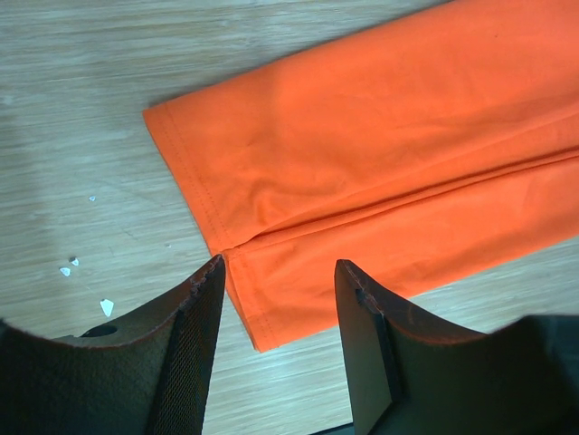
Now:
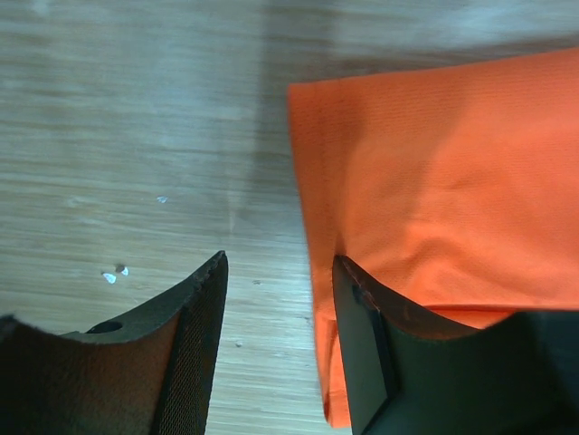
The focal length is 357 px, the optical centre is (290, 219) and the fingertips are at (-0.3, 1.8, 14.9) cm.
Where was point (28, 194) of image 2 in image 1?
[3, 217]
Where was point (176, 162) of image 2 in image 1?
[97, 171]
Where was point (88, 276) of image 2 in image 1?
[49, 275]
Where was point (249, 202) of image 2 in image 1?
[146, 187]
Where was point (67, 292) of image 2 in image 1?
[34, 295]
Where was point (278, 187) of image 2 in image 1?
[159, 172]
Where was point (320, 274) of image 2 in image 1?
[203, 224]
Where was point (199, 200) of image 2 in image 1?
[116, 193]
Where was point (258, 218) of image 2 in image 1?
[154, 196]
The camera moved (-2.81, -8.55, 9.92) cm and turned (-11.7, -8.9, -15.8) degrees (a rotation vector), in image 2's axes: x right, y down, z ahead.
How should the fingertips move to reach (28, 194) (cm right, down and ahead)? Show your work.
In image 1: (3, 217)
Lens distortion: small
With the camera's turn undone = (3, 217) rotated by (11.7, 8.9, 15.8) degrees = (95, 81)
Disparity in y = 81 - 194 = -113 px
Pixels from centre = 81 - 219 = -138 px
Depth = (focal length * move down - pixels from centre * move ahead) / disparity = (357 * (-8.55) - (-138) * 9.92) / (-113) = (-3052.35 - (-1368.96)) / (-113) = -1683.39 / (-113) = 14.9 cm
Right of the camera: about -11.1 cm
Down from the camera: about -1.1 cm
From the fingertips = (right, down, depth) - fingertips = (-11.1, -1.1, 14.9) - (-0.3, 1.8, 14.9) = (-10.8, -2.9, 0.0) cm
Between the fingers? no
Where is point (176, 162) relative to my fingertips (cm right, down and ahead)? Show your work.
In image 1: (97, 171)
Lens distortion: small
With the camera's turn undone = (97, 171) rotated by (11.7, 8.9, 15.8) degrees = (183, 56)
Disparity in y = 56 - 162 = -106 px
Pixels from centre = 56 - 219 = -163 px
Depth = (focal length * move down - pixels from centre * move ahead) / disparity = (357 * (-8.55) - (-163) * 9.92) / (-106) = (-3052.35 - (-1616.96)) / (-106) = -1435.39 / (-106) = 13.5 cm
Right of the camera = (x - centre x) * depth / focal length = (176 - 290) * 13.5 / 357 = -4.3 cm
Down from the camera = (y - centre y) * depth / focal length = (162 - 219) * 13.5 / 357 = -2.2 cm
From the fingertips = (right, down, depth) - fingertips = (-4.3, -2.2, 13.5) - (-0.3, 1.8, 14.9) = (-4.0, -4.0, -1.4) cm
Between the fingers? no
